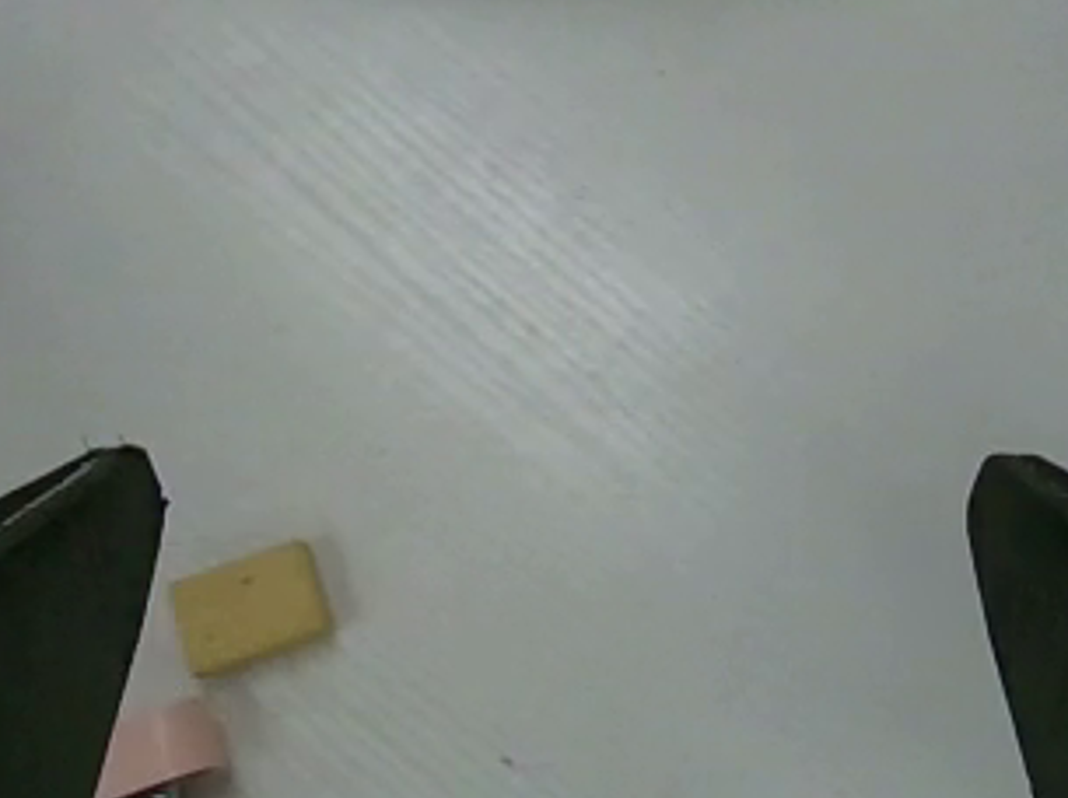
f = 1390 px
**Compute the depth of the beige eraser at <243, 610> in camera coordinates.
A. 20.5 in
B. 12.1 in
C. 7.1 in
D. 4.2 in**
B

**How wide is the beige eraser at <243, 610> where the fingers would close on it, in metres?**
0.022 m

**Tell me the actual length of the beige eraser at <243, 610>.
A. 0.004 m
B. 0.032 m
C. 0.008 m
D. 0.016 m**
B

